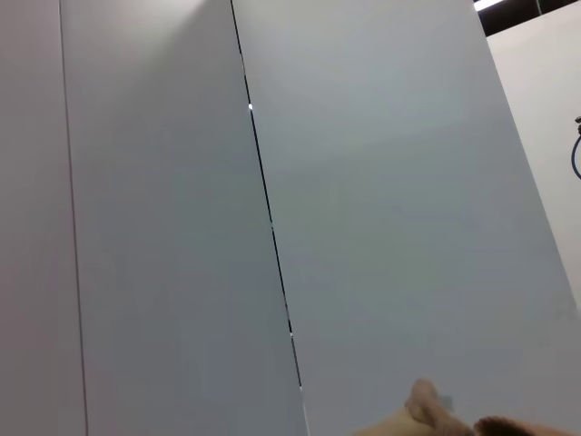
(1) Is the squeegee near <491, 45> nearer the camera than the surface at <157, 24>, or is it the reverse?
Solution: I don't see the squeegee anywhere in the frame.
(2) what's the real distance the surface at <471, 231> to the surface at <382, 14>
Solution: The 3D distance between the surface at <471, 231> and the surface at <382, 14> comes to 39 cm.
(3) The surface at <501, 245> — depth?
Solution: From the look of it, the surface at <501, 245> is 80 cm from the camera.
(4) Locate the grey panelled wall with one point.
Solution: <276, 210>
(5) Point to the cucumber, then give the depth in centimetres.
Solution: I don't see a cucumber.
